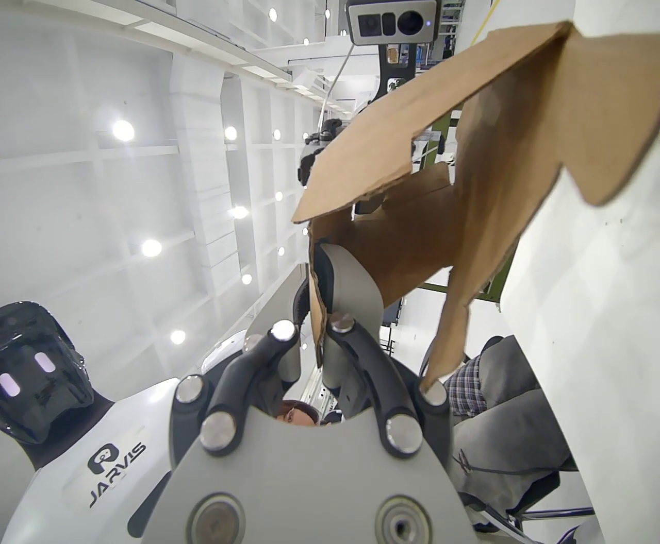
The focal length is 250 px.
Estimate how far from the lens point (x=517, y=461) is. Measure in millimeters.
I'd estimate 473 mm.
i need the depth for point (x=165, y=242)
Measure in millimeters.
I'd say 3795 mm.
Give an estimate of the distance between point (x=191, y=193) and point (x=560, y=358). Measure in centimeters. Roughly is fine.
I get 451 cm.
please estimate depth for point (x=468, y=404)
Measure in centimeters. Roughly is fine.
About 61 cm.
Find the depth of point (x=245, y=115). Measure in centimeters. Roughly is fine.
Around 429 cm.
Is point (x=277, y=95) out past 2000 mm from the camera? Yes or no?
yes
